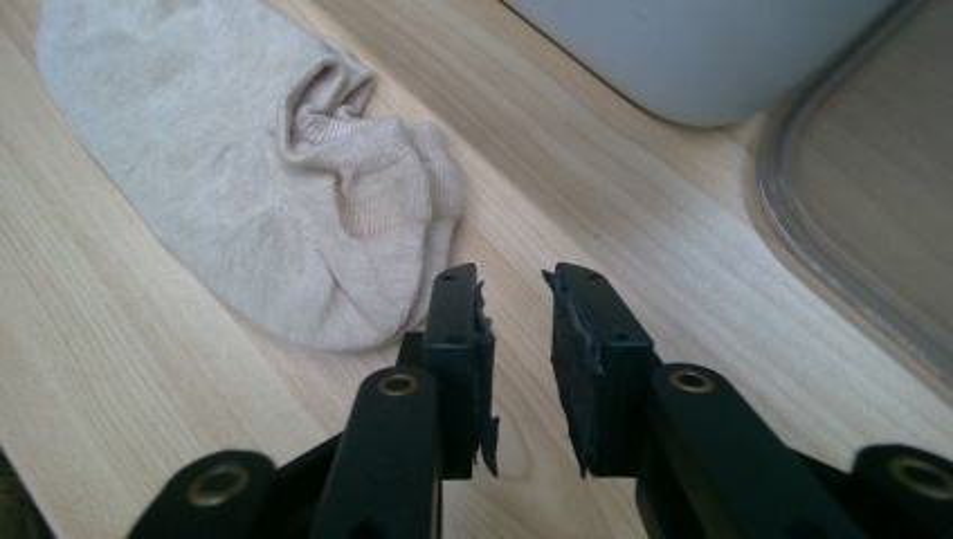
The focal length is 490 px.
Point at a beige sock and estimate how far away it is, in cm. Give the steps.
Pixel: (295, 196)
Endpoints: (161, 240), (333, 44)
Apparent span = √((333 − 161)² + (240 − 44)²) = 261 px
Physical span ≈ 9.0 cm
Depth = focal length × physical span ÷ apparent span = 490 × 9.0 ÷ 261 = 16.9 cm
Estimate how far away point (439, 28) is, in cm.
17.1
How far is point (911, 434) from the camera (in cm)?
12.7
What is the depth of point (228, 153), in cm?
17.0
